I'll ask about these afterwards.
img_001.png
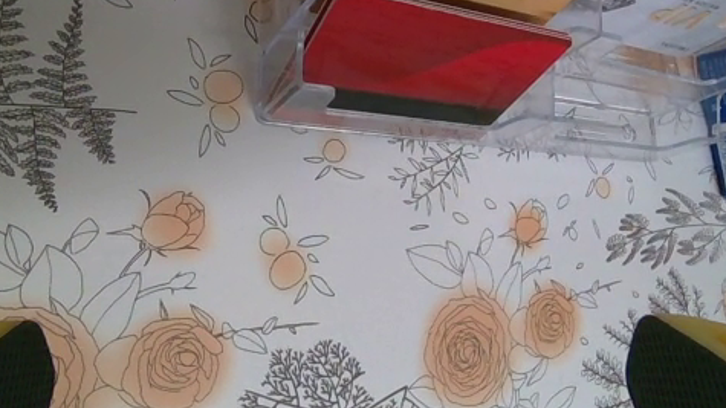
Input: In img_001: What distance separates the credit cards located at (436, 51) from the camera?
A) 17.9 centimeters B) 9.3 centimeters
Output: A
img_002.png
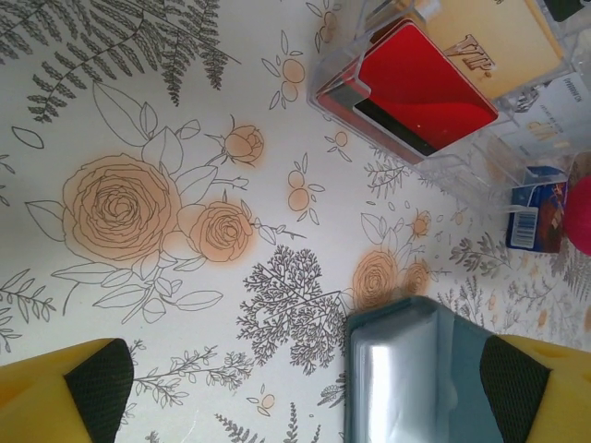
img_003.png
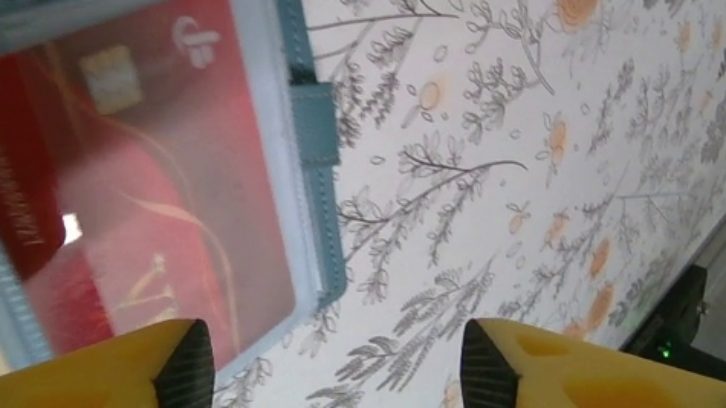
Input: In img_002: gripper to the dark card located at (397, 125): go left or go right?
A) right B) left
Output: A
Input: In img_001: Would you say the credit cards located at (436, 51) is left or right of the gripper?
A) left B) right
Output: B
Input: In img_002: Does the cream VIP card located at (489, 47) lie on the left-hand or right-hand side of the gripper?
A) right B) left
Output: A
